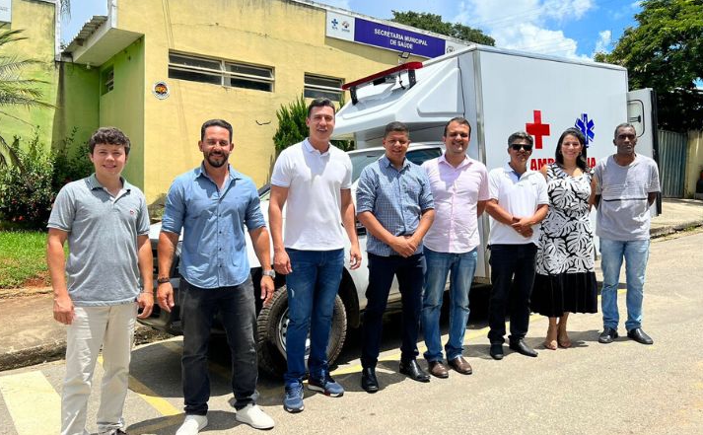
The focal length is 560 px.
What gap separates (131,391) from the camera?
426 cm

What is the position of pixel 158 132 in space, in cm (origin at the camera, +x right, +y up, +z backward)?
(-384, 168, -1110)

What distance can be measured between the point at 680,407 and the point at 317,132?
9.69 ft

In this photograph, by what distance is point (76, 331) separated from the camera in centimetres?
300

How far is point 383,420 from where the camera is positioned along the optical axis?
11.6 feet

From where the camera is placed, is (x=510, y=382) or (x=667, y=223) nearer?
(x=510, y=382)

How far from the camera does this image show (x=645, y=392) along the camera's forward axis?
390 cm

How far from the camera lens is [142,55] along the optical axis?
35.9ft

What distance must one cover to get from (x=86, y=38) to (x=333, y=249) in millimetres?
10370

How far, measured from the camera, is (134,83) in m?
11.3

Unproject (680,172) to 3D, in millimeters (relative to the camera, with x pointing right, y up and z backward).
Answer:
(10682, 1472, -18267)

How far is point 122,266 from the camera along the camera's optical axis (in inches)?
122

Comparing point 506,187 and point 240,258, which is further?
point 506,187

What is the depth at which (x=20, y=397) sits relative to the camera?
4.21 m

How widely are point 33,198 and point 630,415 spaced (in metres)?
11.4

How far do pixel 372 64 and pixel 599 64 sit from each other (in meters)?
7.99

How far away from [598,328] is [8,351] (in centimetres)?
558

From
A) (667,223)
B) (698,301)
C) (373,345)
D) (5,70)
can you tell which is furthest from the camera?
(667,223)

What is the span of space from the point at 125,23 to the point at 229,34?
83.4 inches

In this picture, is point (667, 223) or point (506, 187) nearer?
point (506, 187)

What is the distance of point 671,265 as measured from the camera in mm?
8652

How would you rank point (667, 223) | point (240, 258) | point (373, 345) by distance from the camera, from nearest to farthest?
point (240, 258) < point (373, 345) < point (667, 223)

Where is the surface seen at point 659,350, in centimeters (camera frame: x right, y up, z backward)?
(261, -113, -478)
